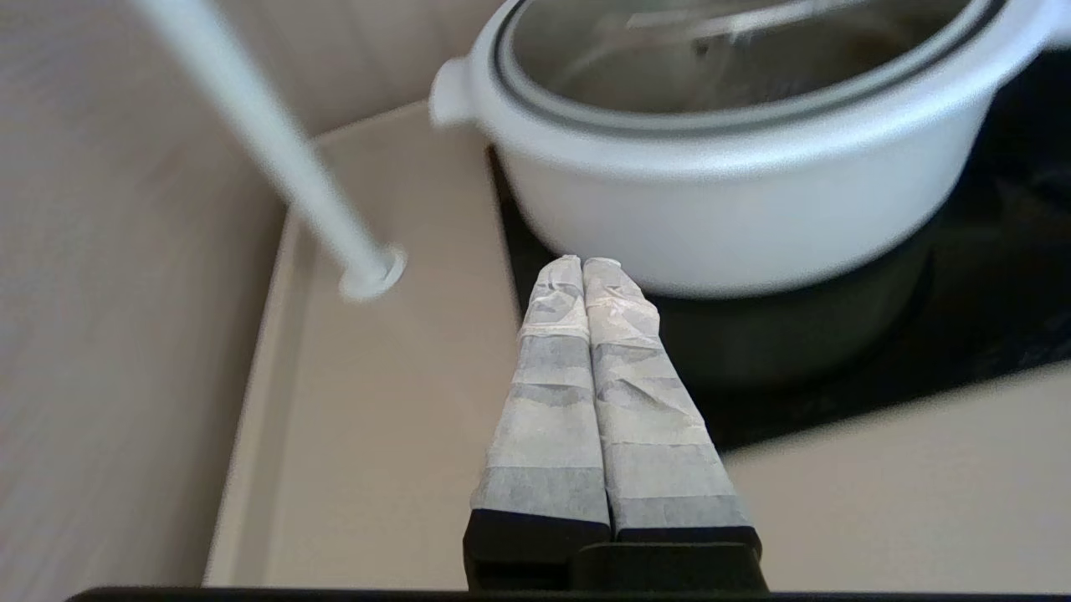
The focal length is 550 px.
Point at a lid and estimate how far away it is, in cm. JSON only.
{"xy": [619, 63], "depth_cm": 48.8}
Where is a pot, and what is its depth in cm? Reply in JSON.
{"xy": [741, 197], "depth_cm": 27.8}
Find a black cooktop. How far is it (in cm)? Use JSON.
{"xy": [983, 327], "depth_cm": 29.8}
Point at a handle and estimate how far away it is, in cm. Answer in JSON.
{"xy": [452, 109], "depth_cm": 40.3}
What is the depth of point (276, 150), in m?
0.341
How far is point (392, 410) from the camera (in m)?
0.353
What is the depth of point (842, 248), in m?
0.311
